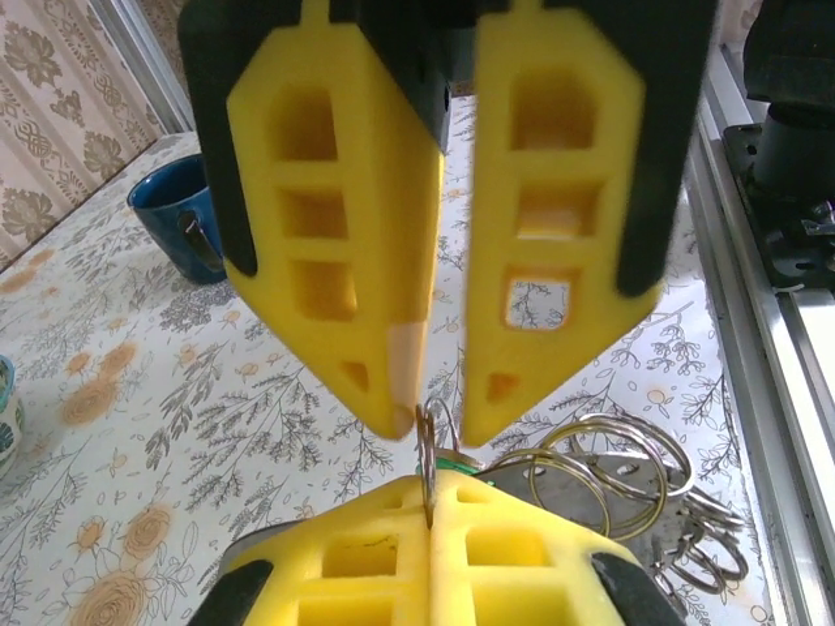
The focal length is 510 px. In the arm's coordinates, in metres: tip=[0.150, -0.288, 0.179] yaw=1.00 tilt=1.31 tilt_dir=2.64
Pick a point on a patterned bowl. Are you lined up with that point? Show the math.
Patterned bowl: at (13, 416)
Where the gripper would land, going straight down: (431, 499)
Gap right in the image ≈ -0.308 m
Gap up in the image ≈ 0.156 m
Image right, in the arm's axes = (cos(yaw), sin(yaw)) = (cos(1.00), sin(1.00)) = (0.540, 0.841)
Image up, in the arm's axes = (-sin(yaw), cos(yaw)) = (-0.841, 0.540)
Move = gap right · image right + gap up · image up = -0.308 · (0.540, 0.841) + 0.156 · (-0.841, 0.540) = (-0.298, -0.175) m
Target = tip + move = (0.150, -0.288) + (-0.298, -0.175) = (-0.148, -0.463) m
Length of the move = √((-0.298)² + (-0.175)²) = 0.346 m
Lined up (within 0.02 m)? 0.346 ≥ 0.02, so no
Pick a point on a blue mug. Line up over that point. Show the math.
Blue mug: at (189, 224)
Where the gripper would land, going straight down: (431, 499)
Gap right in the image ≈ -0.206 m
Gap up in the image ≈ 0.292 m
Image right, in the arm's axes = (cos(yaw), sin(yaw)) = (cos(1.00), sin(1.00)) = (0.540, 0.841)
Image up, in the arm's axes = (-sin(yaw), cos(yaw)) = (-0.841, 0.540)
Move = gap right · image right + gap up · image up = -0.206 · (0.540, 0.841) + 0.292 · (-0.841, 0.540) = (-0.357, -0.016) m
Target = tip + move = (0.150, -0.288) + (-0.357, -0.016) = (-0.207, -0.304) m
Length of the move = √((-0.357)² + (-0.016)²) = 0.357 m
Lined up already (within 0.02 m)? 0.357 ≥ 0.02, so no
